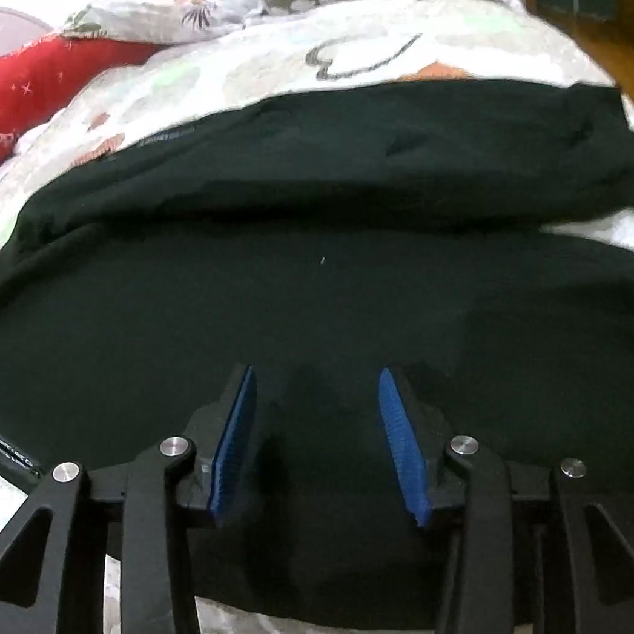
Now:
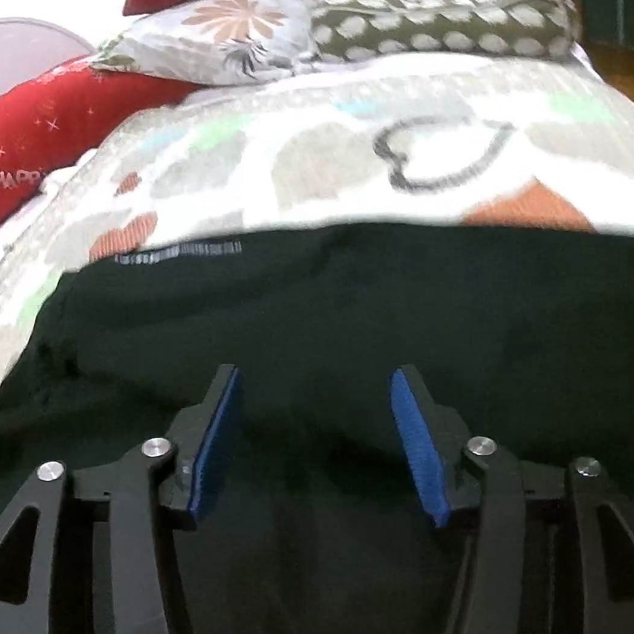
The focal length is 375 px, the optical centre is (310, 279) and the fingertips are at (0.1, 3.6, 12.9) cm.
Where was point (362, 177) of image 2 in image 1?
[293, 79]
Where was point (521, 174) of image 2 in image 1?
[425, 60]
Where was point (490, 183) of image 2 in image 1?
[397, 67]
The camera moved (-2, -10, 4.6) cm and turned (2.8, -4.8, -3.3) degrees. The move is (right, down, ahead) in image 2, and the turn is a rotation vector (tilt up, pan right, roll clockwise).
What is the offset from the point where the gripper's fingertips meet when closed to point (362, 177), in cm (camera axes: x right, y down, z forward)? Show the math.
Match in image 1: (293, 79)
Lens distortion: too large to triangulate
Estimated depth ≈ 29.9 cm
Right of the camera ≈ 4.3 cm
Down from the camera ≈ -8.5 cm
From the fingertips = (right, down, depth) − fingertips = (4.3, -8.5, 29.9) − (0.1, 3.6, 12.9) = (4.2, -12.1, 17.0) cm
Between the fingers? no
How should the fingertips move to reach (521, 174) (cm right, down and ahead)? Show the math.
Match in image 1: (425, 60)
Lens distortion: too large to triangulate
Estimated depth ≈ 24.1 cm
Right of the camera ≈ 15.8 cm
Down from the camera ≈ -7.9 cm
From the fingertips = (right, down, depth) − fingertips = (15.8, -7.9, 24.1) − (0.1, 3.6, 12.9) = (15.7, -11.5, 11.2) cm
Between the fingers? no
